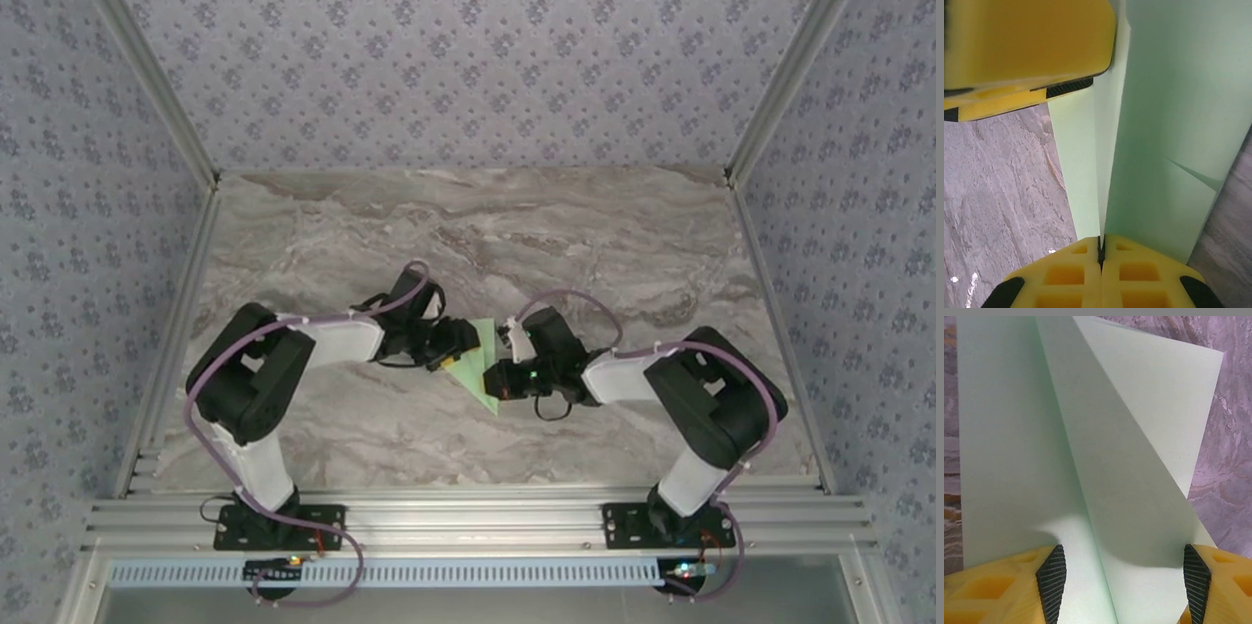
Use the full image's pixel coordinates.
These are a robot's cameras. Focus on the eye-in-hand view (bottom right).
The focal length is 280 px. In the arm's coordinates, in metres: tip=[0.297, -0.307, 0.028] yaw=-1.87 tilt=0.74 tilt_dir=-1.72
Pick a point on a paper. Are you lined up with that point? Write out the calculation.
Paper: at (1102, 470)
Going straight down, the gripper lands at: (1108, 547)
Error right in the image ≈ -0.003 m
Error up in the image ≈ 0.031 m
Image right, in the arm's axes = (cos(yaw), sin(yaw)) = (cos(-1.87), sin(-1.87)) = (-0.295, -0.956)
Image up, in the arm's axes = (-sin(yaw), cos(yaw)) = (0.956, -0.295)
Move = error right * image right + error up * image up = -0.003 * (-0.295, -0.956) + 0.031 * (0.956, -0.295) = (0.031, -0.006) m
Target = tip + move = (0.297, -0.307) + (0.031, -0.006) = (0.328, -0.313) m
Distance to move = sqrt(0.031^2 + (-0.006)^2) = 0.032 m
Lined up (within 0.02 m)? 0.032 >= 0.02, so no
